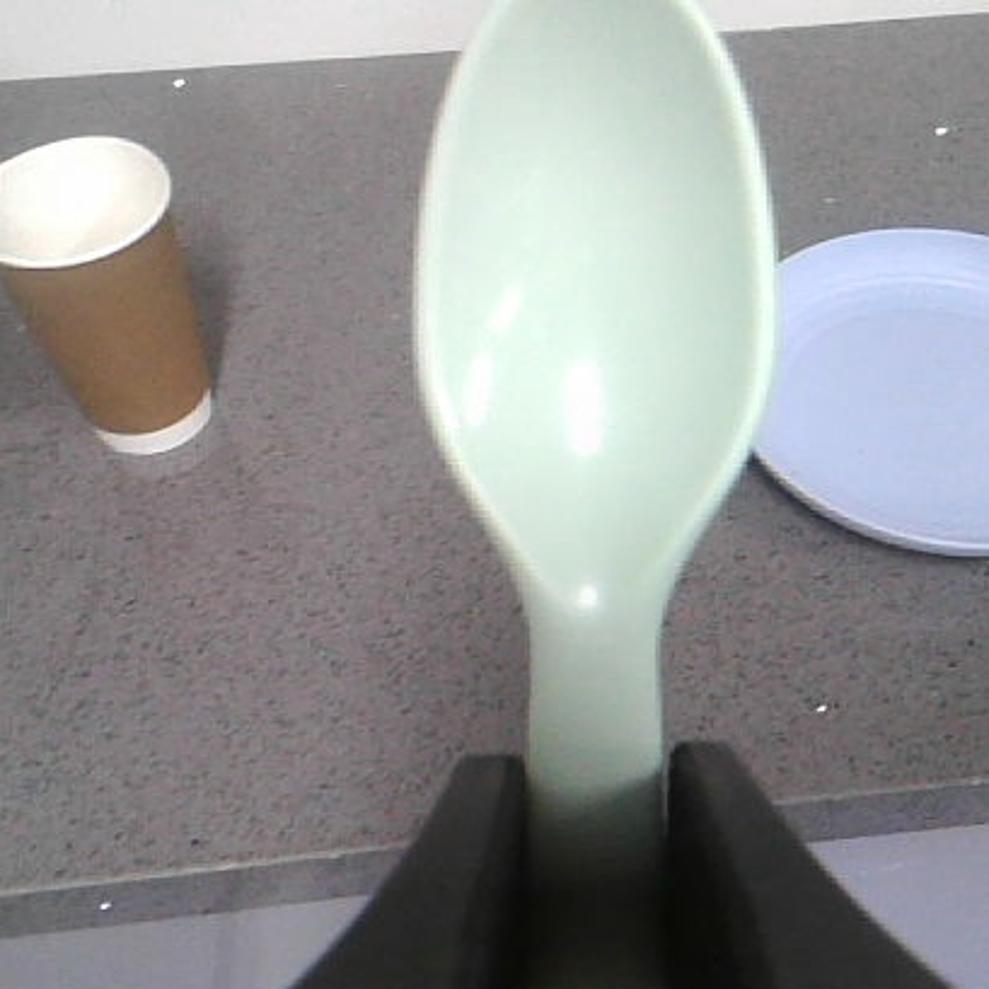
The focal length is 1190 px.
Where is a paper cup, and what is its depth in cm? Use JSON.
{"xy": [71, 223], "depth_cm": 57.8}
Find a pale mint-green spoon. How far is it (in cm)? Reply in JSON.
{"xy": [598, 255], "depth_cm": 13.8}
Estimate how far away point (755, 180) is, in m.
0.129
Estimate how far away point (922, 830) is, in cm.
46.0
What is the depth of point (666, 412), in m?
0.132
